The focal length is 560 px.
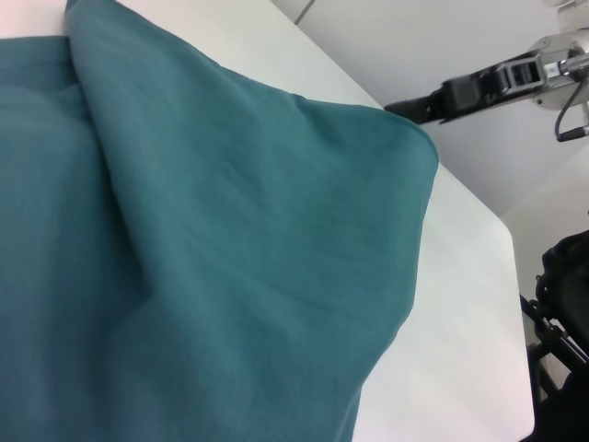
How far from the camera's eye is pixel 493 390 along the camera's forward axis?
0.395 m

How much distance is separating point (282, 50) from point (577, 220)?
2.102 meters

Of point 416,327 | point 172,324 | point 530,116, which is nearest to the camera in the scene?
point 172,324

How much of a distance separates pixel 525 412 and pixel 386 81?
0.471m

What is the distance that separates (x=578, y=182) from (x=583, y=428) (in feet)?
4.095

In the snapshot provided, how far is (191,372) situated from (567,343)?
2032 millimetres

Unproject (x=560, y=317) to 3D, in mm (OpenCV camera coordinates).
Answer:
(933, 318, 1948)

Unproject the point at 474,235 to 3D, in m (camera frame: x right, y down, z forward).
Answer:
(0.202, 0.011, 0.613)

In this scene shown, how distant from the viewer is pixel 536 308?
2.143 metres

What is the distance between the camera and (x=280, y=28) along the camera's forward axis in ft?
2.172

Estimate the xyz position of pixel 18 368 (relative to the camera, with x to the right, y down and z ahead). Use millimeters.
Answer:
(-86, 46, 180)

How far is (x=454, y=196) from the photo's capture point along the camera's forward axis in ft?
2.173

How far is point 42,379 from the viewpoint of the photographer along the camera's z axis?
0.181 meters

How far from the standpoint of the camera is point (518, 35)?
681 mm

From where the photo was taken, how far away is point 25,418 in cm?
16.9

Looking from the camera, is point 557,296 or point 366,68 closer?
point 366,68

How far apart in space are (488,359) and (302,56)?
1.275 ft

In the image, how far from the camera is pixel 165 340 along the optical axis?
224 mm

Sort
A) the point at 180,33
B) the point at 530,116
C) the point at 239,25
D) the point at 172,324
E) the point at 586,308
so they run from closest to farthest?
1. the point at 172,324
2. the point at 180,33
3. the point at 239,25
4. the point at 530,116
5. the point at 586,308

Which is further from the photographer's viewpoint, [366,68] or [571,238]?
[571,238]

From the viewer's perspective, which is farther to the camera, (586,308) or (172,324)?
(586,308)

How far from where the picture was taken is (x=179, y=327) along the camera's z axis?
0.235m

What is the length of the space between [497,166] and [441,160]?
7.1 centimetres
